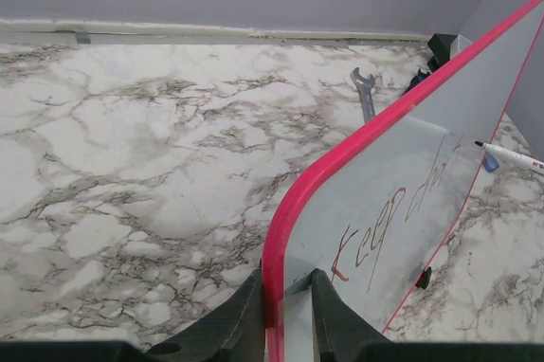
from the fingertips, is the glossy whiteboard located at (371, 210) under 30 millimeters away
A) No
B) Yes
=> A) No
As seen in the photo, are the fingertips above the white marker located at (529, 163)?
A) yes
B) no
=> B) no
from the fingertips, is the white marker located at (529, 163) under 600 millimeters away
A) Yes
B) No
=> A) Yes
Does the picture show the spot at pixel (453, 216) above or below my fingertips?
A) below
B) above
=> B) above
